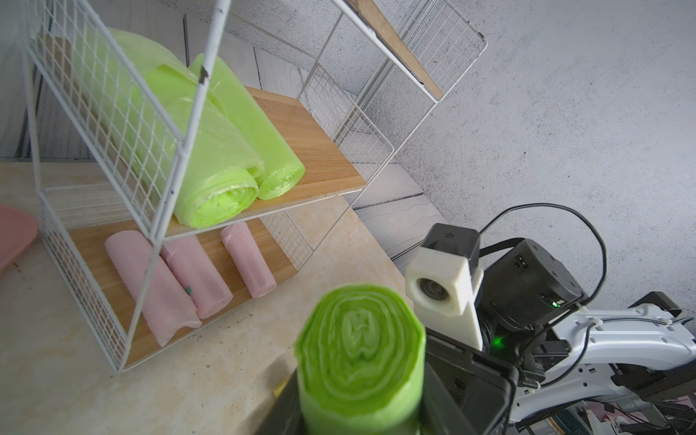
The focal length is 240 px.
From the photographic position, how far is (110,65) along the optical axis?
0.144m

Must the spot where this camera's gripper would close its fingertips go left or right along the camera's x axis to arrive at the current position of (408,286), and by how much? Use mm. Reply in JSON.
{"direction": "right", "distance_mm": 30}

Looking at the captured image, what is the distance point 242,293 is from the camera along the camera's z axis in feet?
1.341

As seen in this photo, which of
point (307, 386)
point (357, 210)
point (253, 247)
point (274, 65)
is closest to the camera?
point (307, 386)

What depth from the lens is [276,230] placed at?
21.49 inches

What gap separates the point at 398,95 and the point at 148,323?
772mm

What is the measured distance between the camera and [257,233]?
503mm

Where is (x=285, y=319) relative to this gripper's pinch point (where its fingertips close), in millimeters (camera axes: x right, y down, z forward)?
(-131, 103, 353)

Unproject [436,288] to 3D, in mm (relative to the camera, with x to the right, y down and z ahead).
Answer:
(44, 30, 135)

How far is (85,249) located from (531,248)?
0.505m

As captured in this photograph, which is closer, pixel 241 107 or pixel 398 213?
pixel 241 107

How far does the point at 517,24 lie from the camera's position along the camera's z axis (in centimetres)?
58.7

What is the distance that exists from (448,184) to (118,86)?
720mm

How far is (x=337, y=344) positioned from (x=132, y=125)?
0.583ft

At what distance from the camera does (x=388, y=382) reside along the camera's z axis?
67 mm

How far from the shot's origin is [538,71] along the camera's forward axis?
0.584 meters

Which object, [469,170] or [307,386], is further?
[469,170]

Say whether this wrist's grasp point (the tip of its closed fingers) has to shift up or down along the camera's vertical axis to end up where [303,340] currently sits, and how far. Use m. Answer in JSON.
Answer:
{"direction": "up", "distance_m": 0.018}

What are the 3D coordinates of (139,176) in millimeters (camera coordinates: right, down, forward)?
(-143, -33, 160)

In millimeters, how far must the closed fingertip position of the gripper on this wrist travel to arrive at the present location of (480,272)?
95

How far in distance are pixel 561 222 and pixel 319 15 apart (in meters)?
0.719

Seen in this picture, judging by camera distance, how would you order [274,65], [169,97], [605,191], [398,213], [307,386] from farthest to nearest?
1. [398,213]
2. [605,191]
3. [274,65]
4. [169,97]
5. [307,386]

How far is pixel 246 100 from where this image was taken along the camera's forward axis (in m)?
0.215

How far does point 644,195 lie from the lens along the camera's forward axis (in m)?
0.535

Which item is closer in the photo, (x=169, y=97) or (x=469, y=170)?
(x=169, y=97)

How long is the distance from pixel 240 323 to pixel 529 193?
72.0cm

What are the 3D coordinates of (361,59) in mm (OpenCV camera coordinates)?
(14, -443, 675)
